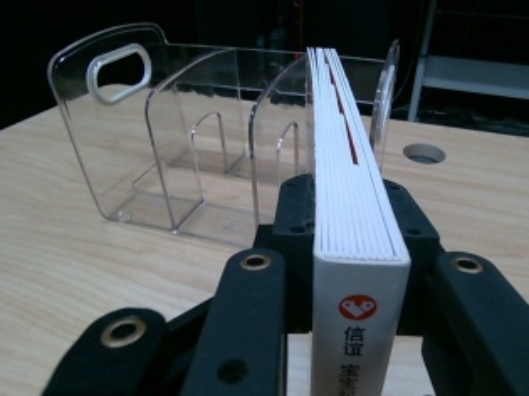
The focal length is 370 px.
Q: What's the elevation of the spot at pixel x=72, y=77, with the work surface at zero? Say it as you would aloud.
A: Thirteen centimetres
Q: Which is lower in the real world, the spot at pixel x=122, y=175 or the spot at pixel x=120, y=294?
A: The spot at pixel x=120, y=294
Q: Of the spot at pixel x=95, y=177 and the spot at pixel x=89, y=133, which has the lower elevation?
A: The spot at pixel x=95, y=177
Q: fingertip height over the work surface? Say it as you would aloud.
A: Fourteen centimetres
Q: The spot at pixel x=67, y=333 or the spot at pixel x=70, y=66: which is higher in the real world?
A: The spot at pixel x=70, y=66
